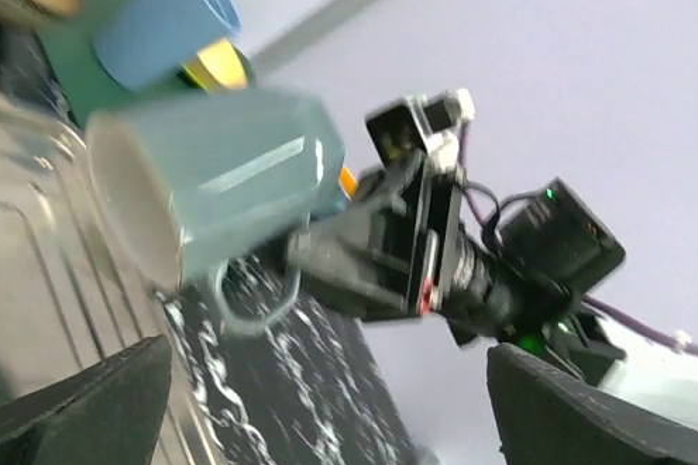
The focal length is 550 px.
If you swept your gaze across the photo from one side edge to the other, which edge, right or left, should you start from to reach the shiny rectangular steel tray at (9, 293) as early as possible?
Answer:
left
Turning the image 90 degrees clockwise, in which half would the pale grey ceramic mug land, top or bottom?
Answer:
top
